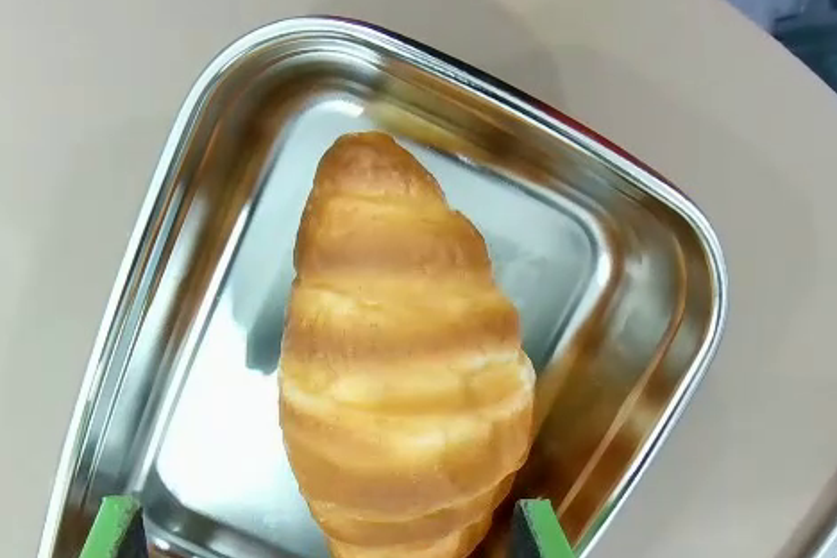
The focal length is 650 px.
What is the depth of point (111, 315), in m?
0.135
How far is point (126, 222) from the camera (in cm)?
18.5
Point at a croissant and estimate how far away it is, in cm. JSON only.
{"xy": [403, 371], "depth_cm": 14.6}
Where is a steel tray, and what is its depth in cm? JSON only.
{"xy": [186, 208], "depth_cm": 14.3}
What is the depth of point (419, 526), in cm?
15.9
